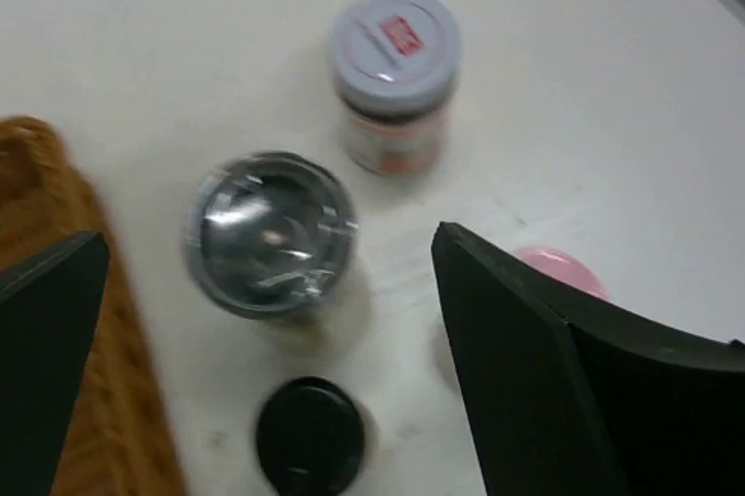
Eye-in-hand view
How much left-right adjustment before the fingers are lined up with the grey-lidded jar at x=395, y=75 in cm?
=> 5.5 cm right
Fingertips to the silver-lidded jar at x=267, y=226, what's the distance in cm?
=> Approximately 6.3 cm
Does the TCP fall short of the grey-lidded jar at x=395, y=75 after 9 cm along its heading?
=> Yep
